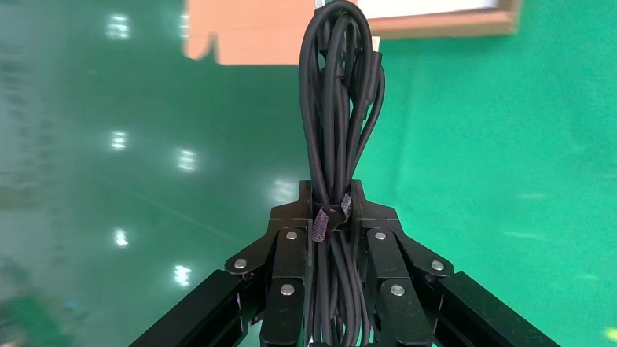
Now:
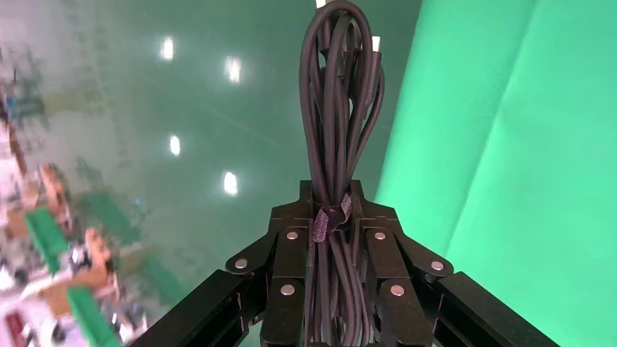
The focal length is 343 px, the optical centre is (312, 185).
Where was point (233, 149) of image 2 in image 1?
[178, 241]
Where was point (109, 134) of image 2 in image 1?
[45, 230]
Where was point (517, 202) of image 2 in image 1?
hidden
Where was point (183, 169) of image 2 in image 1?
[125, 266]
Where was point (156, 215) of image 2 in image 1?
[92, 318]
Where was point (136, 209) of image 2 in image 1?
[69, 313]
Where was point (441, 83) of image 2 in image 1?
hidden
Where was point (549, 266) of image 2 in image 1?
hidden
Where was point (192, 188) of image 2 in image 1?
[133, 285]
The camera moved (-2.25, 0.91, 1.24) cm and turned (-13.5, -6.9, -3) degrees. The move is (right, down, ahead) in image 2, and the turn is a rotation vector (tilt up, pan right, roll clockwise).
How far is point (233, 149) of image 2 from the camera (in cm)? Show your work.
Match in image 1: (178, 241)
Lens distortion: small
Without the rotation = (178, 241) rotated by (13.5, 6.9, 3) degrees = (224, 153)
Parallax in x = 224 - 233 = -9 px, too small to triangulate
Depth: about 68.4 cm
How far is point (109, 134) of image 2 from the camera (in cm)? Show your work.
Match in image 1: (45, 230)
Lens distortion: small
Without the rotation = (45, 230) rotated by (13.5, 6.9, 3) degrees = (106, 136)
Parallax in x = 106 - 109 = -3 px, too small to triangulate
Depth: about 111.6 cm
